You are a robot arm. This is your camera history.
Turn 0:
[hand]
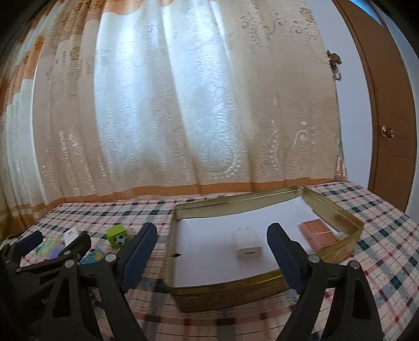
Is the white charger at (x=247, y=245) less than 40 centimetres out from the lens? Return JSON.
{"estimate": true}
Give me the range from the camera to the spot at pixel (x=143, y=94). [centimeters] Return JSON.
{"estimate_cm": 37.5}
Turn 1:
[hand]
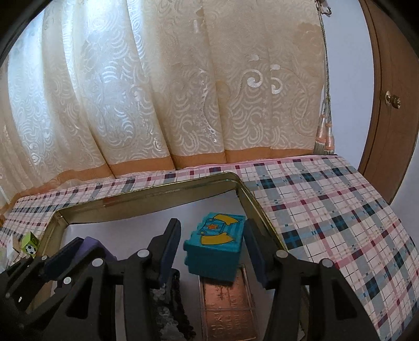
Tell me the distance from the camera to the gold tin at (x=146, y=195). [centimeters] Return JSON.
{"estimate_cm": 19.5}
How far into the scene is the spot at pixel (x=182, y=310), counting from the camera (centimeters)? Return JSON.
{"estimate_cm": 9.2}
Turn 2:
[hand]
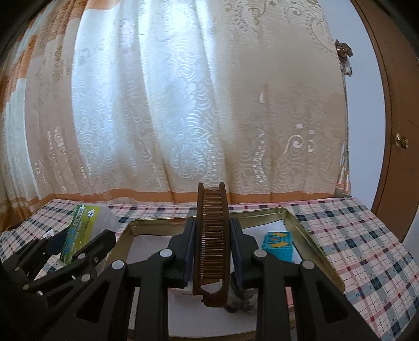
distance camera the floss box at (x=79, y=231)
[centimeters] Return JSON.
{"estimate_cm": 11.2}
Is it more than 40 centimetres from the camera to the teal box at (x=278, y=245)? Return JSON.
{"estimate": false}
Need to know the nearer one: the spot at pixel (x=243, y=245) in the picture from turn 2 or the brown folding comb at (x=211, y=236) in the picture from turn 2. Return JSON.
{"estimate": "spot at pixel (x=243, y=245) in the picture from turn 2"}
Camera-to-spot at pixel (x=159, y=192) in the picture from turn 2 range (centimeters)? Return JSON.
{"estimate_cm": 40.8}
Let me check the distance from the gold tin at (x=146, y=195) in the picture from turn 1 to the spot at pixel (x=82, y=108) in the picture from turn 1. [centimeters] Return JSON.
{"estimate_cm": 22.8}
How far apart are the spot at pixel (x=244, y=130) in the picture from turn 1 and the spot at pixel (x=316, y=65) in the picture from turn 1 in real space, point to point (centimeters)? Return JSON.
{"estimate_cm": 19.2}
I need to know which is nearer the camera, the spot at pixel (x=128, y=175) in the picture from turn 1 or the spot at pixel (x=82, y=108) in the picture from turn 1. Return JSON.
{"estimate": "spot at pixel (x=82, y=108) in the picture from turn 1"}
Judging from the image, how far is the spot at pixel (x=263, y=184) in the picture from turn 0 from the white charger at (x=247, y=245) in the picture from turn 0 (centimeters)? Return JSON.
{"estimate_cm": 27.1}
